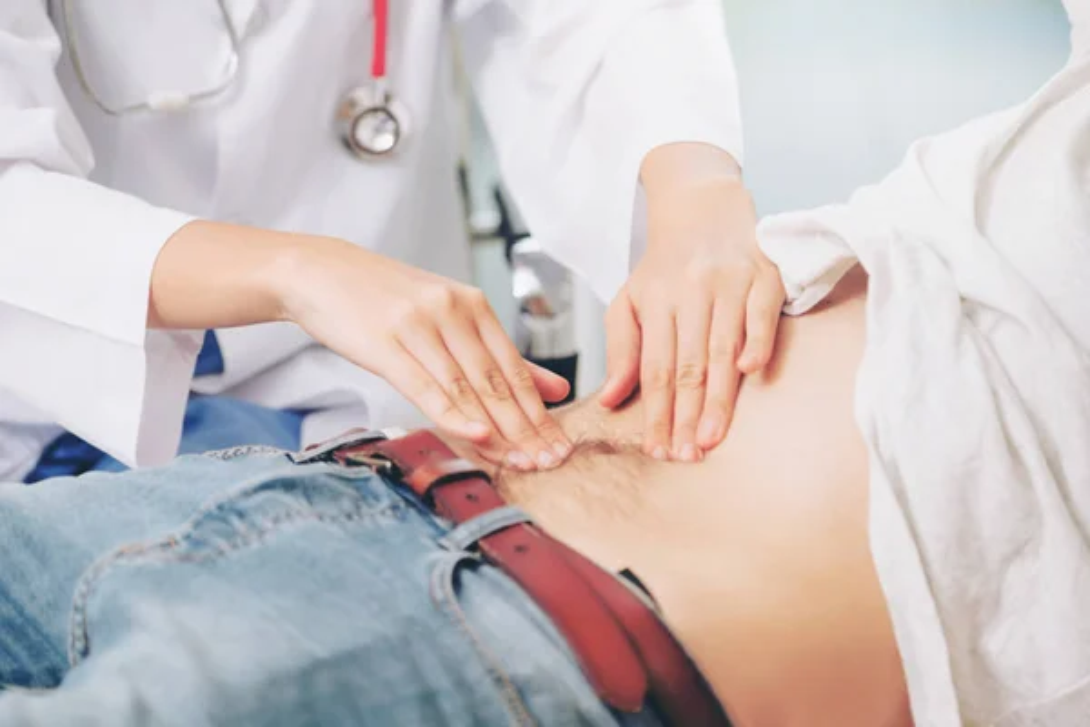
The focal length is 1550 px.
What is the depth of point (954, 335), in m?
0.705
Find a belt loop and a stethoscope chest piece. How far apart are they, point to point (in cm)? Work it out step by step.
Belt loop: pixel (484, 527), depth ≈ 67.2 cm
Stethoscope chest piece: pixel (371, 122), depth ≈ 104.8 cm
Difference in the image plane ≈ 25.0 cm
Depth difference = 104.8 − 67.2 = 37.6 cm
Distance = √(difference in the image plane² + depth difference²) = √(25.0² + 37.6²) = 45.2 cm
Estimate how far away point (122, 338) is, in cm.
87.2
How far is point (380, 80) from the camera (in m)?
1.046
